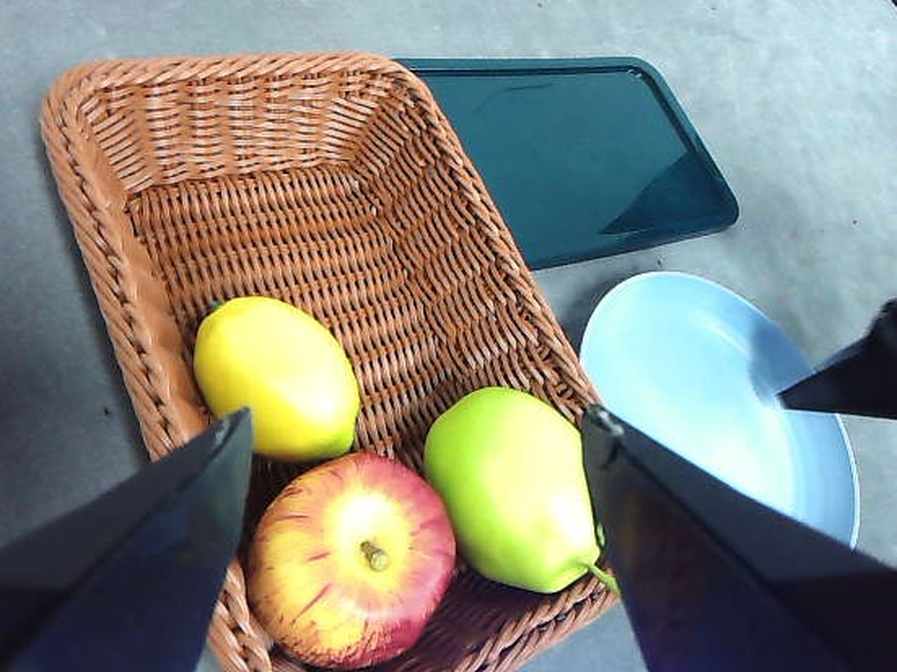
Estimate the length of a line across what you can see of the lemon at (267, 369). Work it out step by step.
Real span ≈ 8.0 cm
Opposite edges: (207, 315), (352, 444)
Span in pixels = sqrt((352 - 207)^2 + (444 - 315)^2) = 194 px
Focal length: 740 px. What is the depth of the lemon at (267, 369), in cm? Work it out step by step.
Depth = focal length * real span / span in pixels = 740 * 8.0 / 194 = 30.5 cm
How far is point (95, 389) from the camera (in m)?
0.32
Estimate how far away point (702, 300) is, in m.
0.50
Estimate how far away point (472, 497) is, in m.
0.29
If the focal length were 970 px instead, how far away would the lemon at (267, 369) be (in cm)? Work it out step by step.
Depth = focal length * real span / span in pixels = 970 * 8.0 / 194 = 40.0 cm
